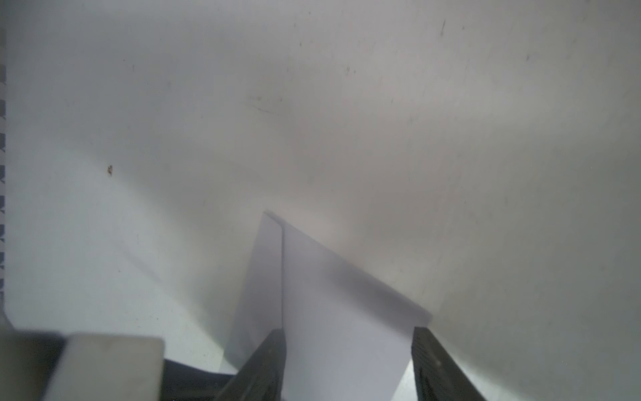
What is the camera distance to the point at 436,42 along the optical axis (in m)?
0.100

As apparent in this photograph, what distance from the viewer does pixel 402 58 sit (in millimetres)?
105

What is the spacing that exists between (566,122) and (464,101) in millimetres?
35

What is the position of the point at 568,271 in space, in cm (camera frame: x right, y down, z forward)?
(9.3, 2.4, 8.5)

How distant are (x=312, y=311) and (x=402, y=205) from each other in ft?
0.250

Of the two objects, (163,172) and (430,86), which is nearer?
(430,86)

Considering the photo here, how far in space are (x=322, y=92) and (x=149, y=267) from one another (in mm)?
193

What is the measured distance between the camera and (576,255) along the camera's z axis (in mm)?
84

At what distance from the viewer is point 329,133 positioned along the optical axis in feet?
0.398

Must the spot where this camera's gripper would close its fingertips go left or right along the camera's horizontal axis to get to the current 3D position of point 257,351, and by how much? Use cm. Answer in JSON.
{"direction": "left", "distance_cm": 2.8}

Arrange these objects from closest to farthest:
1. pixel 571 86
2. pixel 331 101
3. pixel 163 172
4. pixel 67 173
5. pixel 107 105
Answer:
pixel 571 86 < pixel 331 101 < pixel 163 172 < pixel 107 105 < pixel 67 173

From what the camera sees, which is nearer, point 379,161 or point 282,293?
point 379,161

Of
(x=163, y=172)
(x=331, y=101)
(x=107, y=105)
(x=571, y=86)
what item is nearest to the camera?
(x=571, y=86)

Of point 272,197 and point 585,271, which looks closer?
point 585,271

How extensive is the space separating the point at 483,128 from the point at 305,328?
0.132 m

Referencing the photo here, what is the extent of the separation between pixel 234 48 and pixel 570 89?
17.2 centimetres

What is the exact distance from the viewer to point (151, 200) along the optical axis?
0.185 m

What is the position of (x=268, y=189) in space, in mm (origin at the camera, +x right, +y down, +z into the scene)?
(-34, -8, 138)

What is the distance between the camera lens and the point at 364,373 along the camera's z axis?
0.120 metres

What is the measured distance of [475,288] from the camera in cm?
9.8

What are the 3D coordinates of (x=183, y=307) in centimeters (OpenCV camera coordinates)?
(-11.1, 7.6, 17.5)

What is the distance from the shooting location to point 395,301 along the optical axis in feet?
0.364

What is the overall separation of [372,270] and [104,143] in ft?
0.877

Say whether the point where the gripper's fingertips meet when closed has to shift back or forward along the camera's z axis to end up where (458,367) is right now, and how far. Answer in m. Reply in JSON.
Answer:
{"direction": "back", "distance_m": 0.027}

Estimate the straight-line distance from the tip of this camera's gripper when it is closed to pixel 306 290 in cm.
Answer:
4.0

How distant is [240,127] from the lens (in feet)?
0.477

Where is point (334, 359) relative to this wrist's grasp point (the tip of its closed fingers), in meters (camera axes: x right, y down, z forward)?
(0.000, 0.031, 0.033)
